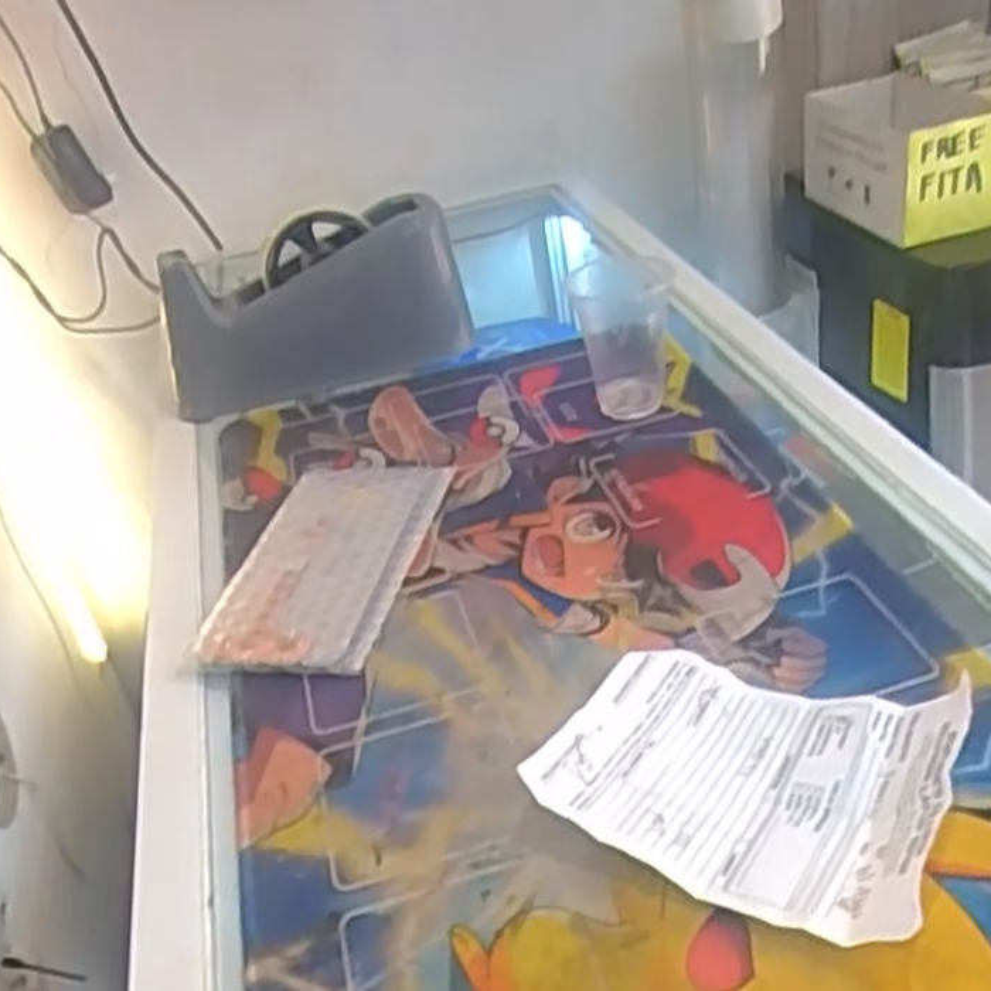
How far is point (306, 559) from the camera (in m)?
0.57
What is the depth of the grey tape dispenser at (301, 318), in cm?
76.8
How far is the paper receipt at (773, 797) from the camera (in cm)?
40.4
